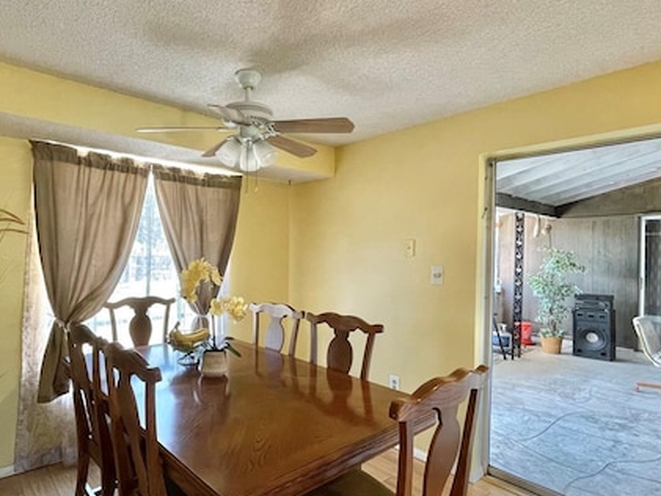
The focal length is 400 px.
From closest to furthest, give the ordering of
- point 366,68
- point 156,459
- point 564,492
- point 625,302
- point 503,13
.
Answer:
point 156,459 → point 503,13 → point 366,68 → point 564,492 → point 625,302

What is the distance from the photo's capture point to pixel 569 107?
2506 millimetres

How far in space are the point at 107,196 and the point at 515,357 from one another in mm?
4937

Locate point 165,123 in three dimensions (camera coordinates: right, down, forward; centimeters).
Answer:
(-112, -83, 259)

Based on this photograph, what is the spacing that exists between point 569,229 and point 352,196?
2.00 m

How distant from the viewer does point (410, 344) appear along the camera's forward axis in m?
3.16

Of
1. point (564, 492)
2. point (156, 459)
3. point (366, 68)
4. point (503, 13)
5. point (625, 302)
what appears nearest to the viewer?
point (156, 459)

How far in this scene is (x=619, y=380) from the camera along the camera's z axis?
4.19 m

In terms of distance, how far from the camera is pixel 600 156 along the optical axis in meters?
2.96

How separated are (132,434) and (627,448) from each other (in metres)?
3.55

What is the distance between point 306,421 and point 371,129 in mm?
2358

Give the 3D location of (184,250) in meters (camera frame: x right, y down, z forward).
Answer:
(-1.20, 0.02, 3.15)

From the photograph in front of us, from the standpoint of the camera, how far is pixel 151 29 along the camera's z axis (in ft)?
5.62

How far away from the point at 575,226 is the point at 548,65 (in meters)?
2.12

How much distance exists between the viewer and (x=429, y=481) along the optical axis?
1191mm

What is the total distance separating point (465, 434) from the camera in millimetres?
1338

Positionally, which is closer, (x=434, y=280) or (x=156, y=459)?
(x=156, y=459)

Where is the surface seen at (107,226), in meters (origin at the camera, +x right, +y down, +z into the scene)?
(-1.60, -0.15, 2.69)

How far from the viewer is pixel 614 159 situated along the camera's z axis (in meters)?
3.08

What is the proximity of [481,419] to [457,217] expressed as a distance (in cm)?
135

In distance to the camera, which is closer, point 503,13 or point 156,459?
point 156,459

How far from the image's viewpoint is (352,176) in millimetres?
3607

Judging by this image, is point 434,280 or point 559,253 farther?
point 559,253
